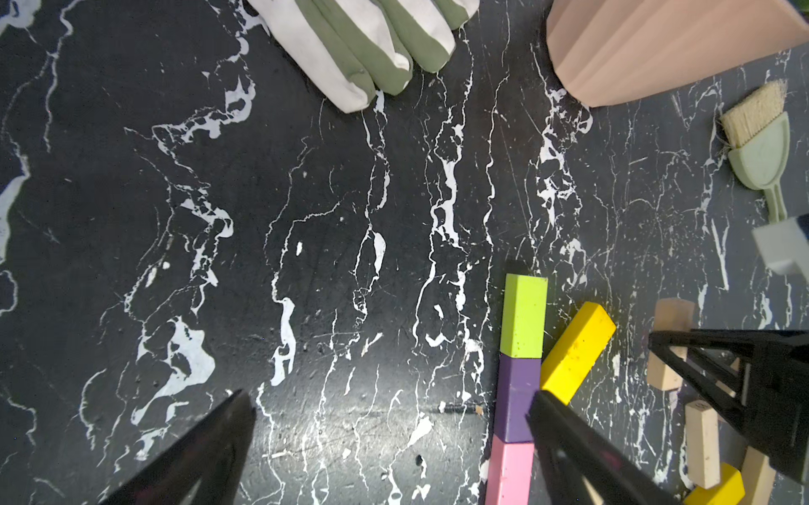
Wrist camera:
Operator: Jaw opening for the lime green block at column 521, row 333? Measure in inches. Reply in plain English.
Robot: About 1.3 in.
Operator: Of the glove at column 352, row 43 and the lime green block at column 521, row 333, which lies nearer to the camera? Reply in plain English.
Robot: The glove is the nearer one.
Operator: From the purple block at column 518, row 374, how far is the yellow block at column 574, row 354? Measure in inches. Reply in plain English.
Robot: About 2.3 in.
